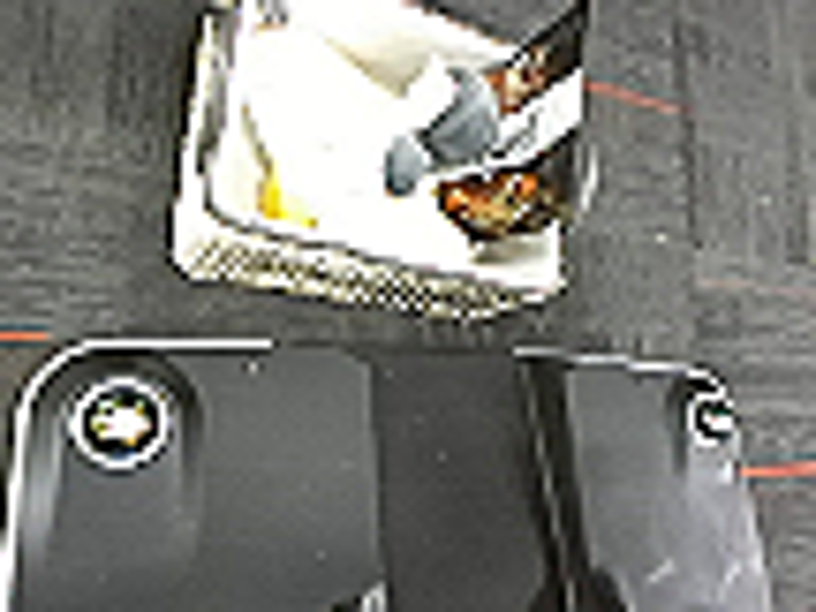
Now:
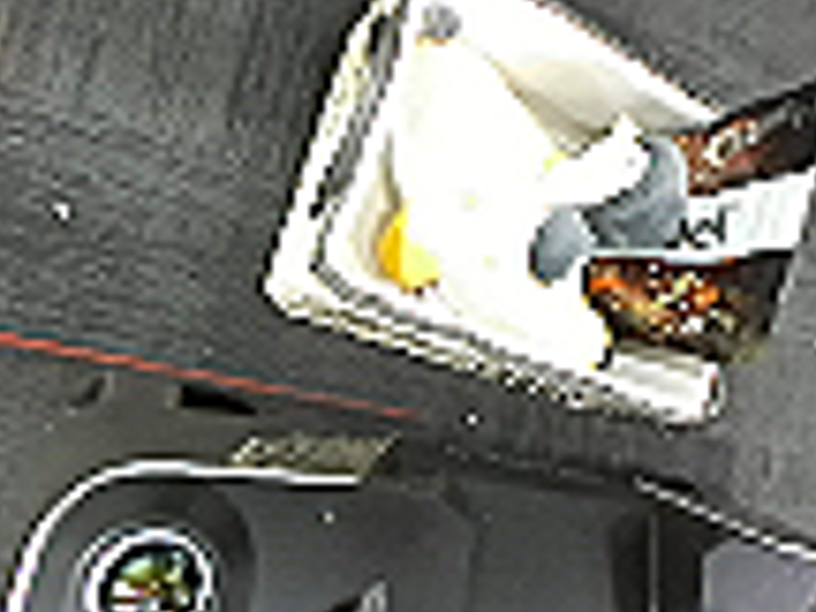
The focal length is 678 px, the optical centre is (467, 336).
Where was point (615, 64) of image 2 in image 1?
[426, 23]
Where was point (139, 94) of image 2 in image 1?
[27, 112]
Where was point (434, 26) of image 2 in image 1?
[269, 14]
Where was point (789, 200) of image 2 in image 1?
[571, 96]
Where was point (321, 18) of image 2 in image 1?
[174, 30]
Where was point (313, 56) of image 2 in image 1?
[175, 63]
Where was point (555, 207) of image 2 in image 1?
[397, 138]
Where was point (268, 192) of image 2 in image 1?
[156, 179]
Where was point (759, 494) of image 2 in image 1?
hidden
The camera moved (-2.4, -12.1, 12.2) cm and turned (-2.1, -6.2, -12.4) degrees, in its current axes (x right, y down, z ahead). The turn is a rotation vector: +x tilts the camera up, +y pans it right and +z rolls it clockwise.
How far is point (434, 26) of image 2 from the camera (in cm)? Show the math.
Match in image 1: (269, 14)
Lens distortion: small
Without the rotation = (269, 14) rotated by (2.1, 6.2, 12.4) degrees = (418, -37)
Shift in y = -37 - 26 = -63 px
Pixels from centre = -37 - 336 = -373 px
Depth = (focal length * move down - pixels from centre * move ahead) / shift = (678 * (-12.1) - (-373) * 12.2) / (-63) = (-8203.8 - (-4550.6)) / (-63) = -3653.2 / (-63) = 58.0 cm
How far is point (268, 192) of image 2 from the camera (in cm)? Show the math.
Match in image 1: (156, 179)
Lens distortion: small
Without the rotation = (156, 179) rotated by (2.1, 6.2, 12.4) degrees = (279, 106)
Shift in y = 106 - 192 = -86 px
Pixels from centre = 106 - 336 = -230 px
Depth = (focal length * move down - pixels from centre * move ahead) / shift = (678 * (-12.1) - (-230) * 12.2) / (-86) = (-8203.8 - (-2806)) / (-86) = -5397.8 / (-86) = 62.8 cm
